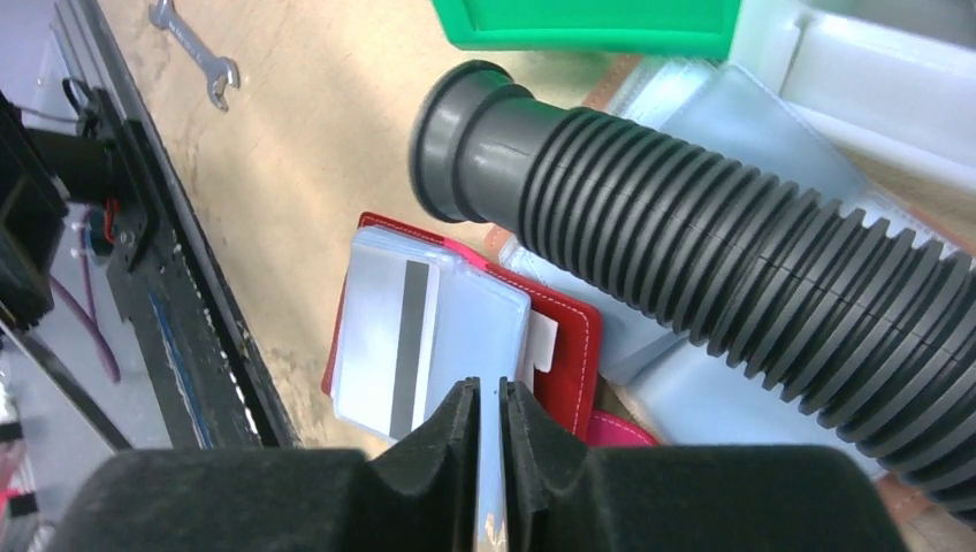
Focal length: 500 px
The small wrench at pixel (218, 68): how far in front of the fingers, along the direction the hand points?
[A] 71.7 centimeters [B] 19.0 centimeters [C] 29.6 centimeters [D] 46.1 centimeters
C
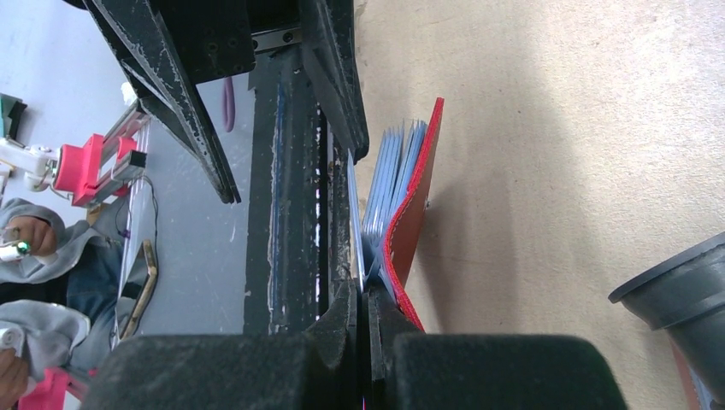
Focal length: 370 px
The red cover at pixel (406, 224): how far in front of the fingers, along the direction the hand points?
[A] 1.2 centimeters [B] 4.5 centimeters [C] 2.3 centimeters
C
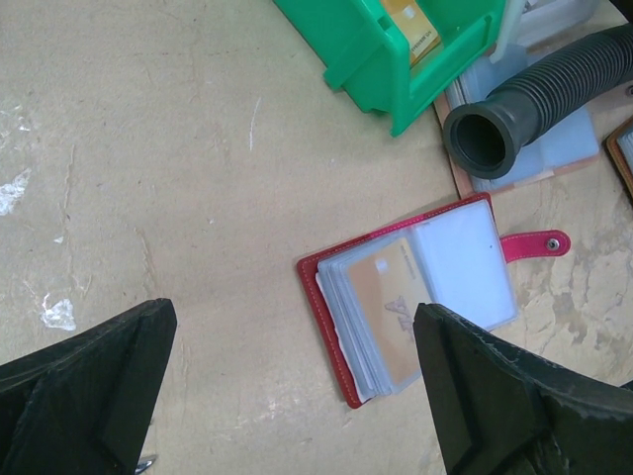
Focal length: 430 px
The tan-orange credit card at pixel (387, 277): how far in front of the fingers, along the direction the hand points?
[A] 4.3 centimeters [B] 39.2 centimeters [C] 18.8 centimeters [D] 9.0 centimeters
D
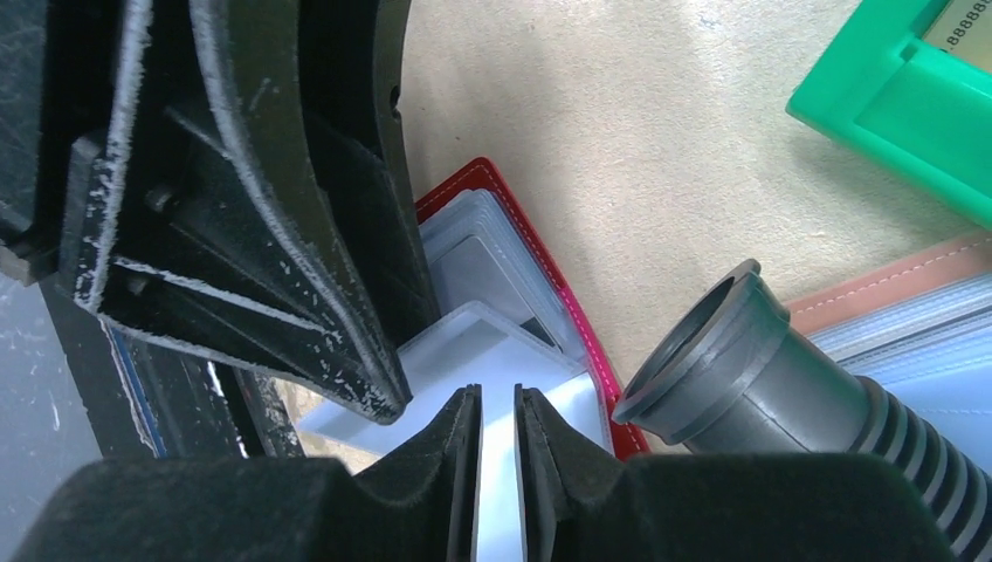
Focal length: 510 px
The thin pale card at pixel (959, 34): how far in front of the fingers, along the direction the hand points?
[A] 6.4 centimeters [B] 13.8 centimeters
A
